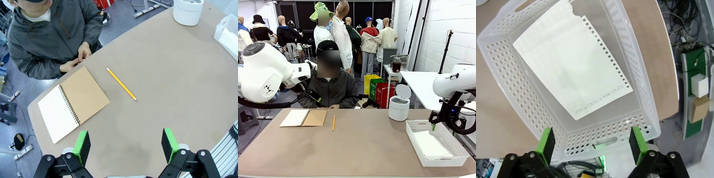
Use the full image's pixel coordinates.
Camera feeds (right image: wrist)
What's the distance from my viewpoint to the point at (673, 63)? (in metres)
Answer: about 0.231 metres
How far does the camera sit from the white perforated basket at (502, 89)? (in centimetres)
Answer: about 17.9 centimetres
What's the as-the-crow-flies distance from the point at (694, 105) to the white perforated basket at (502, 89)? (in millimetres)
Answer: about 1263 millimetres
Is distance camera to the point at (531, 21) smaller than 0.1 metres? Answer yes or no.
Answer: no
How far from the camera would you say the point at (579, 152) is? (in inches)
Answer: about 10.0 inches
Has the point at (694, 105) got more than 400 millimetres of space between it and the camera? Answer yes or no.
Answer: yes
